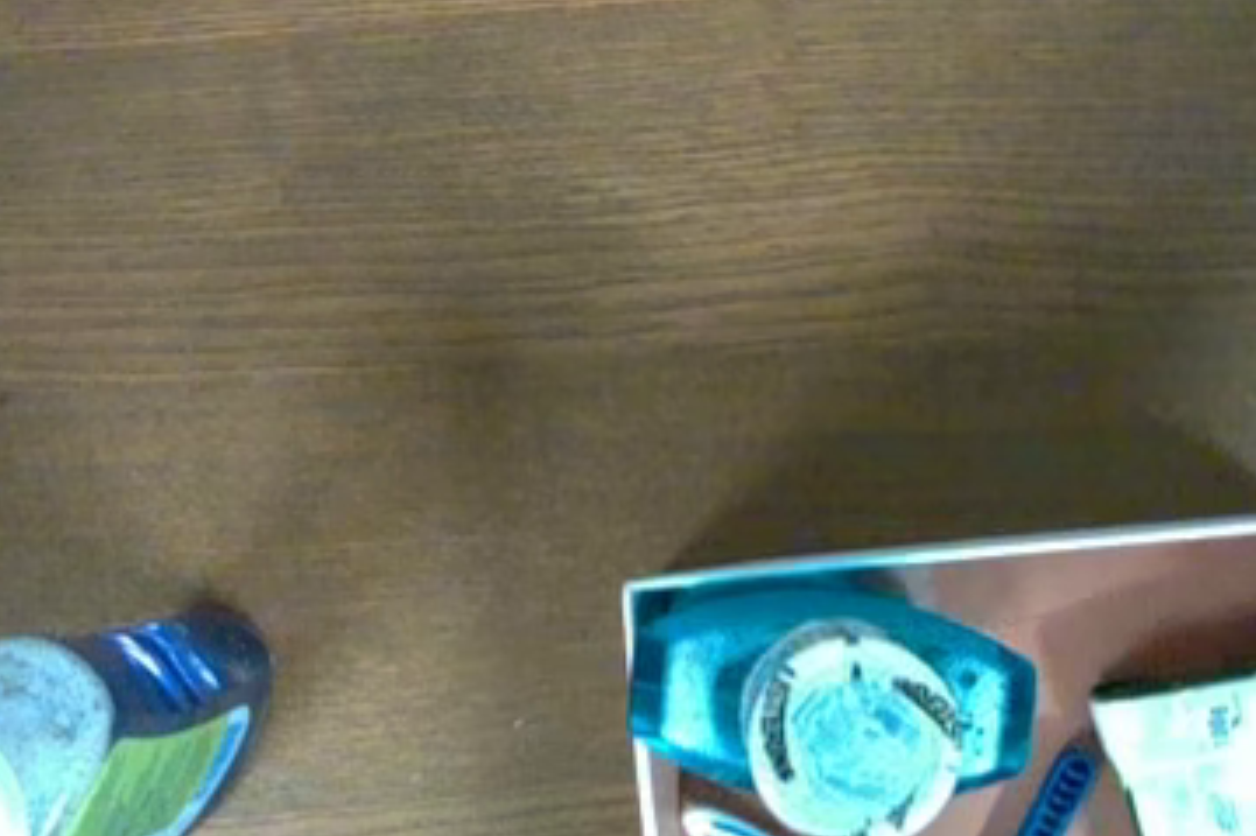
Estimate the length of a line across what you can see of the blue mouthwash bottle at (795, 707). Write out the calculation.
Real size ≈ 7.5 cm
Opposite edges: (632, 680), (1029, 746)
Apparent size = sqrt((1029 - 632)^2 + (746 - 680)^2) = 402 px
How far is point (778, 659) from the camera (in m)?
0.179
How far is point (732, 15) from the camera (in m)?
0.340
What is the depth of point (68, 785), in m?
0.255
